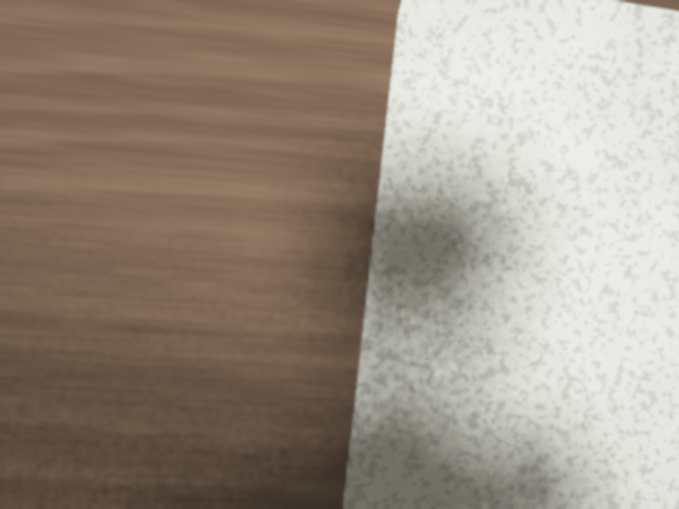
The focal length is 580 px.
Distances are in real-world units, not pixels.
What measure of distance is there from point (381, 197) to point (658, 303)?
0.268 ft

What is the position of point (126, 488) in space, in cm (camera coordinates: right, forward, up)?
(-5.4, 15.0, -5.9)

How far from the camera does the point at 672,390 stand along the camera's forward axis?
0.504 feet

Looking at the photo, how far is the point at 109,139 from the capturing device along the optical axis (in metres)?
0.15

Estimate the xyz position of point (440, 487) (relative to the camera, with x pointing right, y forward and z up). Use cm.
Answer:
(2.7, 15.1, -6.1)

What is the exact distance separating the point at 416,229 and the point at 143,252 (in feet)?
0.23

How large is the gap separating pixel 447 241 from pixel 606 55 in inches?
2.61

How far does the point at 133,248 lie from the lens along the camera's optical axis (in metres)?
0.15

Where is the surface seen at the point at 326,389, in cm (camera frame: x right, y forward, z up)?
(-0.3, 15.2, -3.5)

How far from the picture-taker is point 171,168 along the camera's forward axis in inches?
5.89

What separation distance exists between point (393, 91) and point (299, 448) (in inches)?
3.80

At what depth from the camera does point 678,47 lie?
152 mm

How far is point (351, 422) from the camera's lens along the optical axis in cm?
15.3

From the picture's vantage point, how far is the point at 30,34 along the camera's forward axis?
0.15 meters

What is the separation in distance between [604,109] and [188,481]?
147 mm

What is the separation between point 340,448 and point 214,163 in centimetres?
8.1

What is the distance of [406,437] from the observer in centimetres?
15.1

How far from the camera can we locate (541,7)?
5.92 inches
